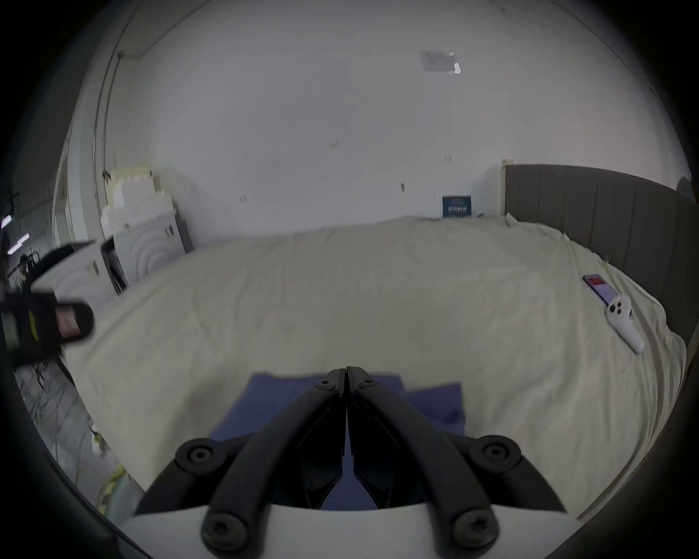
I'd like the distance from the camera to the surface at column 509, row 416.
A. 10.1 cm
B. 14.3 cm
B.
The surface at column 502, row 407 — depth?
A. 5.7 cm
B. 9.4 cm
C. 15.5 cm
C.
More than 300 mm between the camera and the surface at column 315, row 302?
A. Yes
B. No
A.
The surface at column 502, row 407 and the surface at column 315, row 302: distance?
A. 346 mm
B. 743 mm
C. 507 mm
A.
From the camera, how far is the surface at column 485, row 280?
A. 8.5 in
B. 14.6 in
B.
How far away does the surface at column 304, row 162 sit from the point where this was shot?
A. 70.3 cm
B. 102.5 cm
B.
